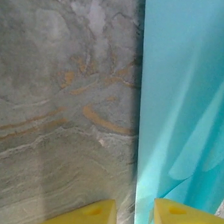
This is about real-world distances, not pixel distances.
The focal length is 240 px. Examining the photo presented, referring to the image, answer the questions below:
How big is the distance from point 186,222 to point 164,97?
4.6cm

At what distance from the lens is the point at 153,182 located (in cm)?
10.0

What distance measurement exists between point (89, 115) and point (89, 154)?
14 millimetres

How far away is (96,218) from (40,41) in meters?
0.05

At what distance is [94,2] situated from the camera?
7.0cm

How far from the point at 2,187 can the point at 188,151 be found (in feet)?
0.25

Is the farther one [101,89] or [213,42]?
[213,42]

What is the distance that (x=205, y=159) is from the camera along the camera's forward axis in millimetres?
117

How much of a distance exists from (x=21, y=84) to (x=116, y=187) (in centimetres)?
5.1

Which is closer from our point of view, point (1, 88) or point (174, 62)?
point (1, 88)

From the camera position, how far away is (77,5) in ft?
0.22

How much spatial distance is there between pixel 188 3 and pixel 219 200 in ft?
0.33

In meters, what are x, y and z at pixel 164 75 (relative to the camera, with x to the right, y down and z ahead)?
(0.020, -0.014, 0.090)

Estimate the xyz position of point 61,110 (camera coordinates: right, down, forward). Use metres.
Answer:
(-0.015, 0.000, 0.072)

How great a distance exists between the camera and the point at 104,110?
8.1 cm

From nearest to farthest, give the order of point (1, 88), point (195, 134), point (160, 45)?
point (1, 88), point (160, 45), point (195, 134)

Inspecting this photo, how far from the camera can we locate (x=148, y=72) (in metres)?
0.09

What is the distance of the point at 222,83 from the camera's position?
11.1 centimetres

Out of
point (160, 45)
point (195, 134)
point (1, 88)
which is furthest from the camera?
point (195, 134)

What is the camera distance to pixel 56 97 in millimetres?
71

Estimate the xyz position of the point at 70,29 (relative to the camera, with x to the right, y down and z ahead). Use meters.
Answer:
(-0.011, -0.023, 0.069)

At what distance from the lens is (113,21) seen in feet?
0.25

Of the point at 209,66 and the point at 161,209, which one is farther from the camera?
the point at 209,66
